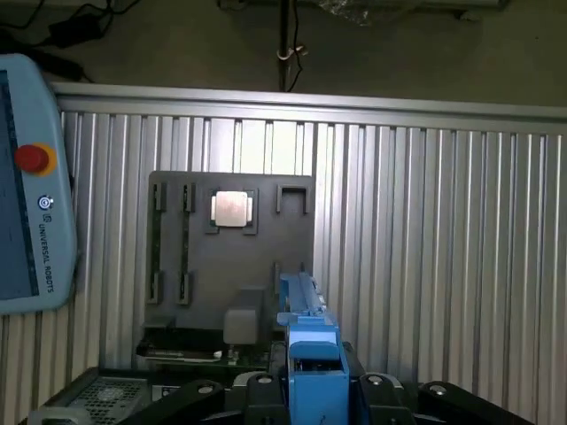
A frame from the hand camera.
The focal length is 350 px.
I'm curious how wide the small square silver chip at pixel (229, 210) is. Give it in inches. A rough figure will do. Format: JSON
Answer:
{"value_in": 2}
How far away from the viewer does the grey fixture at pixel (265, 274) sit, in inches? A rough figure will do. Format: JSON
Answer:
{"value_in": 17}
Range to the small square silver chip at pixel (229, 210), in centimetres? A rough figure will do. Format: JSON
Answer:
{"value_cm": 42}
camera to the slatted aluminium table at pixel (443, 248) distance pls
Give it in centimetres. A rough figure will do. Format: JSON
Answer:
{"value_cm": 44}
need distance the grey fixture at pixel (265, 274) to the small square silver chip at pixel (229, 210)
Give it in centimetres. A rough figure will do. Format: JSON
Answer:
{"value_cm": 9}
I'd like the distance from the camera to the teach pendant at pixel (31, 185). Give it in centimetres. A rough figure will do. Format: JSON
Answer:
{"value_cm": 39}
